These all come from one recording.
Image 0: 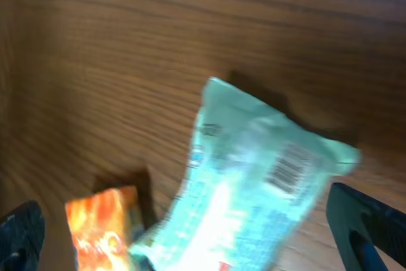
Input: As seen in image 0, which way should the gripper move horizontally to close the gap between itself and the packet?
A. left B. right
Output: A. left
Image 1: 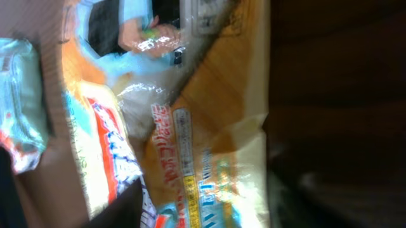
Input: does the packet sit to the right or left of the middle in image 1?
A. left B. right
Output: A. left
